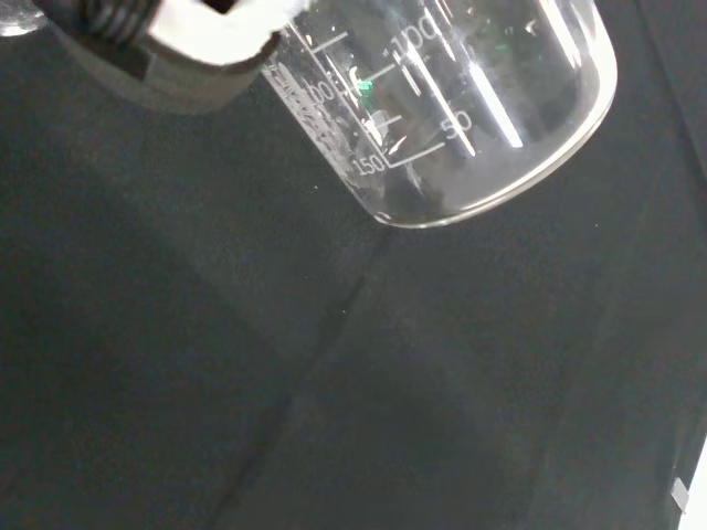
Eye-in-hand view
what depth is pixel (347, 426) at
A) 0.868 m B) 0.539 m C) 0.335 m
Answer:
C) 0.335 m
If I'm looking through this camera, how far away is pixel (344, 407)?
A) 0.333 m B) 0.628 m C) 0.177 m D) 0.094 m
Answer:
A) 0.333 m
What's the camera's distance to pixel (223, 248)?
A) 0.282 m B) 0.195 m
Answer:
A) 0.282 m
Estimate depth: pixel (335, 326).
A) 0.327 m B) 0.689 m
Answer:
A) 0.327 m
